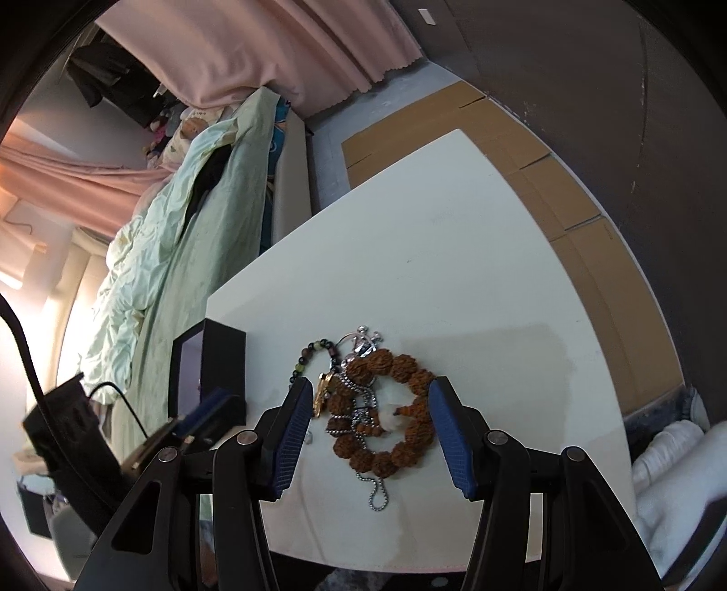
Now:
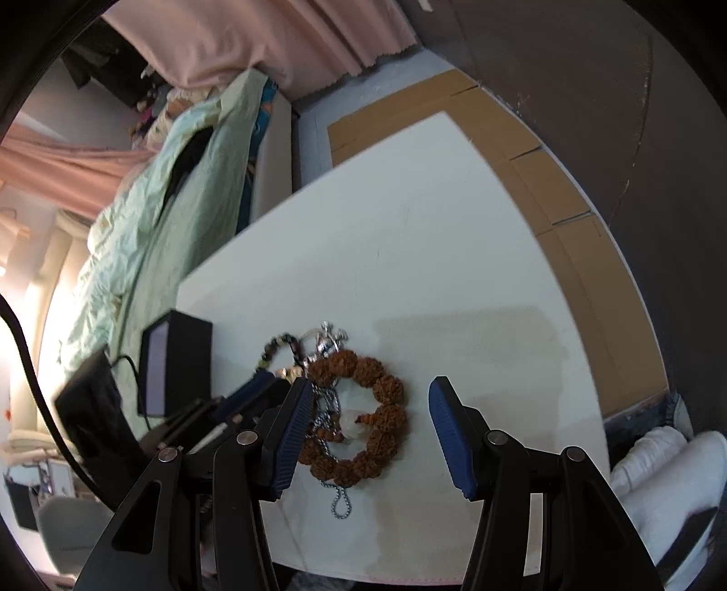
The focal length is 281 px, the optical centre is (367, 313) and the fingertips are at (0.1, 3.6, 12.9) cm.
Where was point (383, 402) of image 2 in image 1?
[419, 394]
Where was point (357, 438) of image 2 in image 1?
[396, 430]
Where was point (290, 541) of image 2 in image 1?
[312, 538]
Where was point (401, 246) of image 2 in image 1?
[428, 254]
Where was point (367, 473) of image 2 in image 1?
[405, 462]
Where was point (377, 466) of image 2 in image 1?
[415, 454]
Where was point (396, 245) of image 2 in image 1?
[423, 253]
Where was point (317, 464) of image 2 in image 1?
[357, 457]
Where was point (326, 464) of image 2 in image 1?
[365, 457]
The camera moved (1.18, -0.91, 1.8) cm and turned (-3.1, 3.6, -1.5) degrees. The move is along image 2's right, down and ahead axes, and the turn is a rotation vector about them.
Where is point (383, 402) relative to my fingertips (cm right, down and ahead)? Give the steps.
Same point in image 1: (419, 394)
Lens distortion: small
With the camera's turn undone = (419, 394) rotated by (3.1, -3.6, 1.5) degrees = (398, 378)
Parallax in y = 378 - 402 = -24 px
Pixels from centre = 378 - 313 = 65 px
Depth = (focal length × move down - pixels from centre × move ahead) / parallax = (281 × (-0.91) - 65 × 1.8) / (-24) = (-255.71 - 117) / (-24) = -372.71 / (-24) = 15.5 cm
Right of the camera ≈ 0.9 cm
Down from the camera ≈ 5.1 cm
From the fingertips = (right, down, depth) - fingertips = (0.9, 5.1, 15.5) - (0.1, 3.6, 12.9) = (0.8, 1.5, 2.6) cm
Between the fingers? no
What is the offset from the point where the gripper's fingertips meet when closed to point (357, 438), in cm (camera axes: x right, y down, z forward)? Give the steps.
Same point in image 1: (396, 430)
Lens distortion: small
With the camera's turn undone = (396, 430) rotated by (3.1, -3.6, 1.5) degrees = (375, 413)
Parallax in y = 413 - 438 = -25 px
Pixels from centre = 413 - 313 = 100 px
Depth = (focal length × move down - pixels from centre × move ahead) / parallax = (281 × (-0.91) - 100 × 1.8) / (-25) = (-255.71 - 180) / (-25) = -435.71 / (-25) = 17.4 cm
Right of the camera ≈ -0.7 cm
Down from the camera ≈ 8.3 cm
From the fingertips = (right, down, depth) - fingertips = (-0.7, 8.3, 17.4) - (0.1, 3.6, 12.9) = (-0.8, 4.7, 4.5) cm
Between the fingers? no
